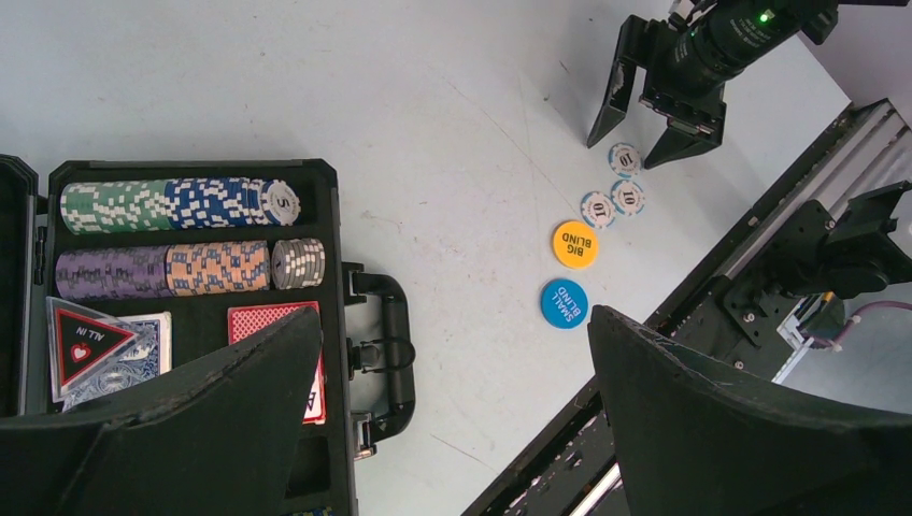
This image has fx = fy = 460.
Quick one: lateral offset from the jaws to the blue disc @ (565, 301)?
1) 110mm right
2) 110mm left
1
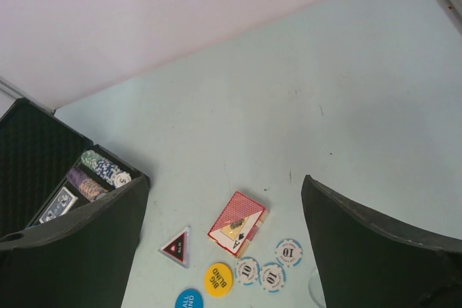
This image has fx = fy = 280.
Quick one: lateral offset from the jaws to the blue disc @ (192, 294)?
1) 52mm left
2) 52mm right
1
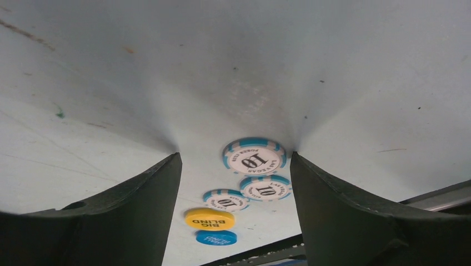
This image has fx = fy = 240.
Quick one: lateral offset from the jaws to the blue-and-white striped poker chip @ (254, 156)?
12mm right.
